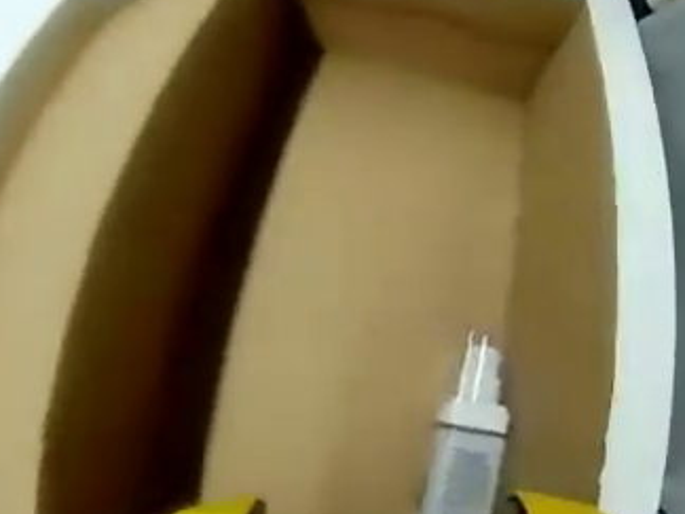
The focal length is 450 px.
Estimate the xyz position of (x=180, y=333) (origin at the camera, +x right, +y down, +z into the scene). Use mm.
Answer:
(-68, 30, 177)

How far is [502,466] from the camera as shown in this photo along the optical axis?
6.15 inches

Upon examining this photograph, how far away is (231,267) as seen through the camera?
202 mm

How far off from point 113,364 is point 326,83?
0.185 metres

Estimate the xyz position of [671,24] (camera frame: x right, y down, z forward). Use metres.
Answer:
(0.279, -0.218, 0.276)

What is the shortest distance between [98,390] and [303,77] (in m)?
0.194

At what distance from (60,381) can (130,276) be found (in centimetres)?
4.4

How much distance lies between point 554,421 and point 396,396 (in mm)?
74

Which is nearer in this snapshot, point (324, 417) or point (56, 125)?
point (324, 417)

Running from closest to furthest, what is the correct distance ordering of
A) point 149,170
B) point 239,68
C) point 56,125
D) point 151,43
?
1. point 149,170
2. point 151,43
3. point 239,68
4. point 56,125

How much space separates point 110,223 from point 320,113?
14.2 centimetres

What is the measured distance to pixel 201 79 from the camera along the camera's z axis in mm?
157

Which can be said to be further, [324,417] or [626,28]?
[626,28]

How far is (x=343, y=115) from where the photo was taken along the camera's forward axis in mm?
235

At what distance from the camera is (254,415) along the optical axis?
181 mm

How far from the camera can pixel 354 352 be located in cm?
19.2

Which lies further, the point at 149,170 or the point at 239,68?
the point at 239,68

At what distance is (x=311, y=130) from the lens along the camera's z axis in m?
0.231

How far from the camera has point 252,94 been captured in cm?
20.4

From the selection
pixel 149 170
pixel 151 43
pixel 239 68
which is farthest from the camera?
pixel 239 68

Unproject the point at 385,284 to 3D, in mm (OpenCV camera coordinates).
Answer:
(20, 12, 203)

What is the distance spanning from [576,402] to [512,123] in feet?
0.573

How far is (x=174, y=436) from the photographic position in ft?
0.559
